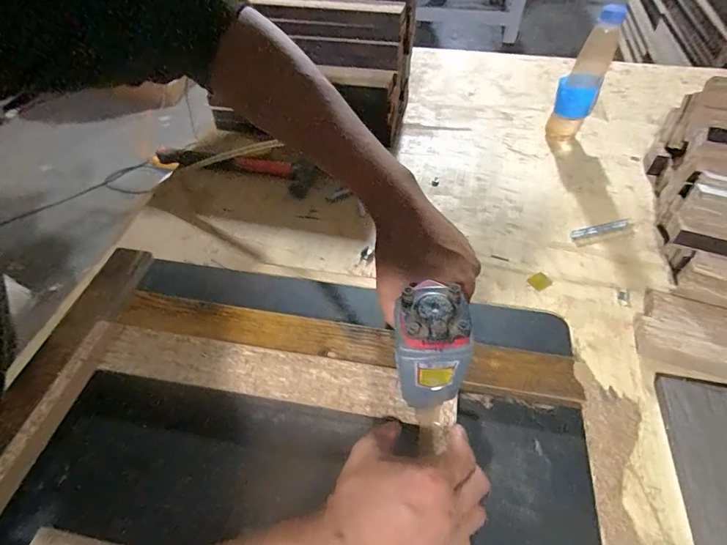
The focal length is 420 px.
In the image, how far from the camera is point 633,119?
75.5cm

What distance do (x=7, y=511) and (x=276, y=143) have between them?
467 mm

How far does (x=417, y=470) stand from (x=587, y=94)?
636 millimetres

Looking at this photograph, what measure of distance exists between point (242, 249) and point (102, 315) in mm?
177

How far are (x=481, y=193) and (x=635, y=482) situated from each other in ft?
1.31

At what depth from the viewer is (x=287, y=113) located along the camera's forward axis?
306 millimetres

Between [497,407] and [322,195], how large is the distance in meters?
0.37

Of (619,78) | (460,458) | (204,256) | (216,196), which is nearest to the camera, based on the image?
(460,458)

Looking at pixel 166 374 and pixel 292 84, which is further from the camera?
pixel 166 374

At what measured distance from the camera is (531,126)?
74.1cm

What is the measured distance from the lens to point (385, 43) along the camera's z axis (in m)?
0.63

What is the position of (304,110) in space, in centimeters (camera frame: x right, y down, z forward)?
(-4.3, -11.8, 30.6)

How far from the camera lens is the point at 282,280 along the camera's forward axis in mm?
499

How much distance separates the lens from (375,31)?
0.62 meters

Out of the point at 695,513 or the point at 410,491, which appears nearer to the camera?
the point at 410,491

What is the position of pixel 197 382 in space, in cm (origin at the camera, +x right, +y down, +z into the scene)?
(-15.5, 10.3, 39.2)

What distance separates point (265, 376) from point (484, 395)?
209 millimetres

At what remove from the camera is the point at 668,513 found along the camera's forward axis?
351 millimetres

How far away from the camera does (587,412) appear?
0.40 meters

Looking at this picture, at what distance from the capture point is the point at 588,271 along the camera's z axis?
523 millimetres

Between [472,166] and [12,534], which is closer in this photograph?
[12,534]

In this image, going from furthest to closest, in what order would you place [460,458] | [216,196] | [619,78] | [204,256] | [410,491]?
[619,78]
[216,196]
[204,256]
[460,458]
[410,491]

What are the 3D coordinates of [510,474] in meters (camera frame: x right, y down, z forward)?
(0.125, 0.172, 0.357)
